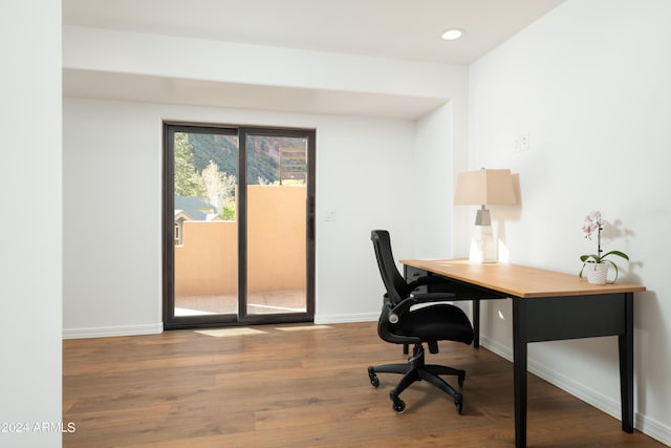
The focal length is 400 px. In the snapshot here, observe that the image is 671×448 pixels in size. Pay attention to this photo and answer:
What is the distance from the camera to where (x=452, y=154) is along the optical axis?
350 cm

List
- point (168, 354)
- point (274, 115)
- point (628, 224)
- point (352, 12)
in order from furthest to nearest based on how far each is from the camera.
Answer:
point (274, 115), point (168, 354), point (352, 12), point (628, 224)

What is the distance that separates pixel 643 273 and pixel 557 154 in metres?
0.89

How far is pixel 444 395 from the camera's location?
2.42m

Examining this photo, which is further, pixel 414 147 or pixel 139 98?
pixel 414 147

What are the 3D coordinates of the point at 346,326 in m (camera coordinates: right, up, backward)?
(0.11, -1.01, -3.94)

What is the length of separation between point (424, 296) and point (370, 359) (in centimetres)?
112

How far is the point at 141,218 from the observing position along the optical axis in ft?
12.0

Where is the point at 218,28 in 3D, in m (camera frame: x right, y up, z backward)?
(-0.84, 1.40, -2.89)

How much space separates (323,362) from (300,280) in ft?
4.23

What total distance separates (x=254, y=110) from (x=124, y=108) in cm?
114

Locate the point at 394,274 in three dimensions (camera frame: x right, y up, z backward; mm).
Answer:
(354, -301, -2400)

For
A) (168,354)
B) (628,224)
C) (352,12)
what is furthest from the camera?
(168,354)

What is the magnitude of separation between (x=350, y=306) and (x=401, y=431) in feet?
6.98

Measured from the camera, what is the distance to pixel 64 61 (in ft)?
9.29

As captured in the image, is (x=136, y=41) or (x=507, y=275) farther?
(x=136, y=41)

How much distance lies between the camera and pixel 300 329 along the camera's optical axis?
151 inches

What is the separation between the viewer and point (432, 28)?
2.88m

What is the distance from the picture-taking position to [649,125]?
197 centimetres

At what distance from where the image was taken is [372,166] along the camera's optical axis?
414cm

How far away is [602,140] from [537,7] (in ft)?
3.32

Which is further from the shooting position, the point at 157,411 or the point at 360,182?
the point at 360,182

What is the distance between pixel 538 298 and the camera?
1863mm
